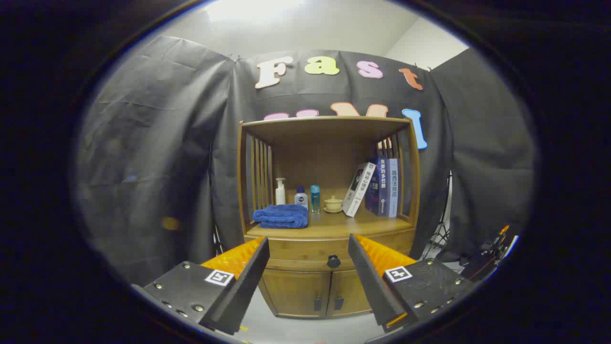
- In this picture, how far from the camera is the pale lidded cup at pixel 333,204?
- Looks like 25.6in.
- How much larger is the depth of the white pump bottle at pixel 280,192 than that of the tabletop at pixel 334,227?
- 7.9in farther.
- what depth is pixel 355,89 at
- Roughly 31.5in from the viewpoint.
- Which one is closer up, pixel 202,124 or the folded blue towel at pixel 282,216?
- The folded blue towel at pixel 282,216, by the look of it.
